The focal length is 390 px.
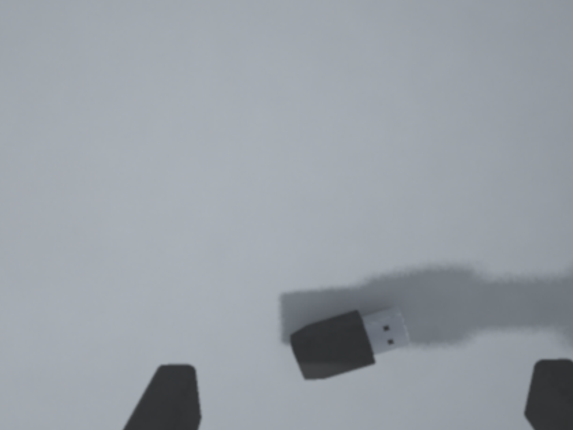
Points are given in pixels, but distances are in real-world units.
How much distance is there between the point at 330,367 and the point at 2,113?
0.385ft

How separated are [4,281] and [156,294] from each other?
1.80 inches

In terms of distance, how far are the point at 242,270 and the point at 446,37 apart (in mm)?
86

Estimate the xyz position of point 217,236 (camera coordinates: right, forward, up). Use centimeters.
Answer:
(-2.0, 11.7, -0.6)

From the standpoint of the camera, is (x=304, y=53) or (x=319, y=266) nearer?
(x=304, y=53)

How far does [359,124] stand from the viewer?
0.346ft

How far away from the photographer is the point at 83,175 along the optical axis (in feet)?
0.36

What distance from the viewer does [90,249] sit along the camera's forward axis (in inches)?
4.63

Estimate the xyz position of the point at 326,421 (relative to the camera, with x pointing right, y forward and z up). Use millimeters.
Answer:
(14, 141, -73)

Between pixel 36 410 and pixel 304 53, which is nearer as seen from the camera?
pixel 304 53

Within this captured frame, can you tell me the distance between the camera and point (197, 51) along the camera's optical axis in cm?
9.9

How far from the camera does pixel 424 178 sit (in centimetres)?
11.1

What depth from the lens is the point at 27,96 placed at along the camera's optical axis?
0.10 metres

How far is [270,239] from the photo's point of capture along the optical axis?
117 mm

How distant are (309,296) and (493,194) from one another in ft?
0.21

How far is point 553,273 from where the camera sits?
0.12 m
